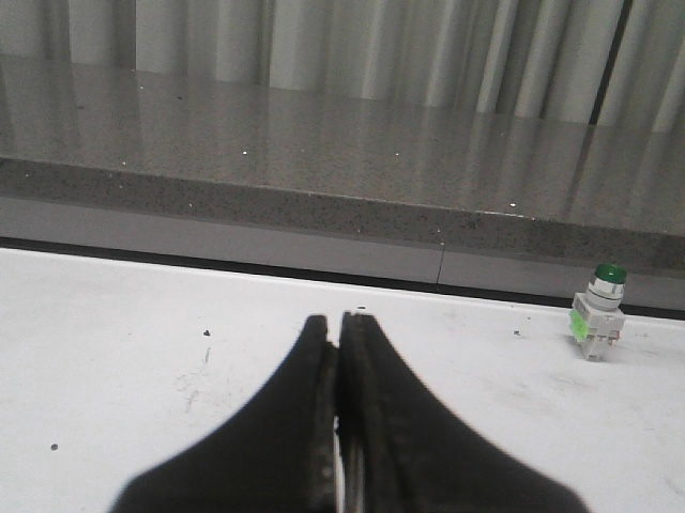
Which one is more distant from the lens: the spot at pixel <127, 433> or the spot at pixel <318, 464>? spot at pixel <127, 433>
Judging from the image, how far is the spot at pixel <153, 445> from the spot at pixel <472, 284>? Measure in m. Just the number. 0.345
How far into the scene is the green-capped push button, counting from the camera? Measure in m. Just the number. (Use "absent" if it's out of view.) 0.443
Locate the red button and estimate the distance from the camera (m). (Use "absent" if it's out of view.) absent
